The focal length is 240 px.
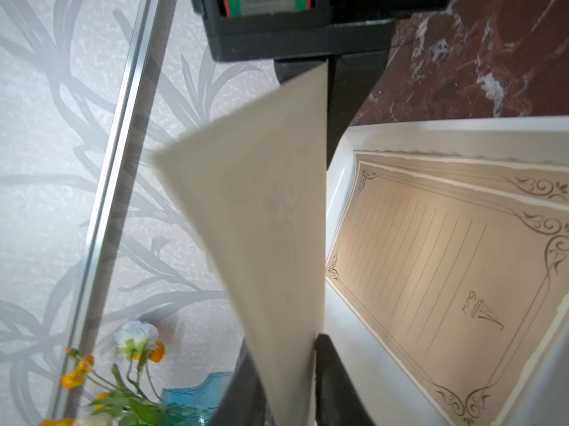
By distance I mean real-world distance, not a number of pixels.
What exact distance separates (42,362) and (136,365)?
216 millimetres

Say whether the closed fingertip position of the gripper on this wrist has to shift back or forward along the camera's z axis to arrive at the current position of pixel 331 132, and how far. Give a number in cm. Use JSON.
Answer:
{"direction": "forward", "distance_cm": 2.9}

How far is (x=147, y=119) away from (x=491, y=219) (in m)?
0.633

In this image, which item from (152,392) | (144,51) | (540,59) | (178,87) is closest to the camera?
(540,59)

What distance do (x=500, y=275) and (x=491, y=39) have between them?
0.735 feet

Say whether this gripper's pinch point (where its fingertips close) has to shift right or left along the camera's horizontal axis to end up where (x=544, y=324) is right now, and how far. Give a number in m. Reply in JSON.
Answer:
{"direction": "right", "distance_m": 0.177}

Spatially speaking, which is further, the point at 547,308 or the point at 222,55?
the point at 547,308

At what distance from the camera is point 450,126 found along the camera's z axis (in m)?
0.184

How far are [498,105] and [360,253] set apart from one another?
0.689 feet

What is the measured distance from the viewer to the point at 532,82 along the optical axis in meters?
0.200

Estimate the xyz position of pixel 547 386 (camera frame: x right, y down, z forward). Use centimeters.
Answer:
(17.5, 10.8, 15.4)

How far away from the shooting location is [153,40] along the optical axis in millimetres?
525

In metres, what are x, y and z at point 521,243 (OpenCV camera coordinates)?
(0.183, 0.022, 0.179)

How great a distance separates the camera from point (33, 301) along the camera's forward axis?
0.529 metres

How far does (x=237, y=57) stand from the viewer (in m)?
0.090

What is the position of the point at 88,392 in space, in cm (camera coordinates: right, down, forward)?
(-47.4, 40.6, 59.1)

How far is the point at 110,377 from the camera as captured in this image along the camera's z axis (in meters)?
0.606

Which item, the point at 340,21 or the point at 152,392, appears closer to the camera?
the point at 340,21

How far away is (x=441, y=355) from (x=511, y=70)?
257mm

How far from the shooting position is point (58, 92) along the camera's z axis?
0.486 m

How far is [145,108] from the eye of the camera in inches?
21.39

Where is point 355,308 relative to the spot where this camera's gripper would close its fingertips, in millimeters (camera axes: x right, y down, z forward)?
(93, 71, 225)

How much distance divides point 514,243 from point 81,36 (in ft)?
2.447

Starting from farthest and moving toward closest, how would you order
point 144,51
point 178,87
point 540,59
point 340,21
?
point 178,87 → point 144,51 → point 540,59 → point 340,21

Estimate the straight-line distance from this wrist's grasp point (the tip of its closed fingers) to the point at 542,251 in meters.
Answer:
0.199

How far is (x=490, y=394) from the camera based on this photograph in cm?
17.9

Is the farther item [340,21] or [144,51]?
[144,51]
